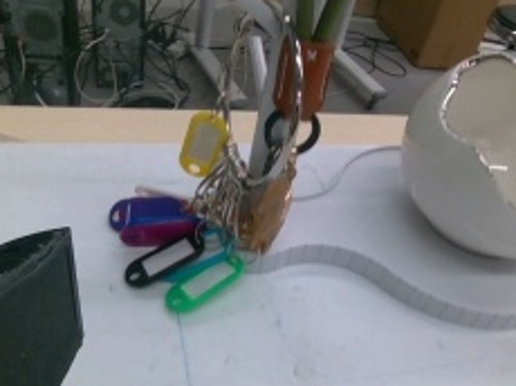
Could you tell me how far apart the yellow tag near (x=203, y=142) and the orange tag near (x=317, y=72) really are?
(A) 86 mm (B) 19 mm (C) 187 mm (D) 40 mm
(A)
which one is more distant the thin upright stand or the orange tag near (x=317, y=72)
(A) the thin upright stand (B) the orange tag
(A)
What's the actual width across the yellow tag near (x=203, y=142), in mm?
24 mm.
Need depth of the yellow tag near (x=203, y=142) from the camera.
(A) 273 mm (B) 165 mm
(A)
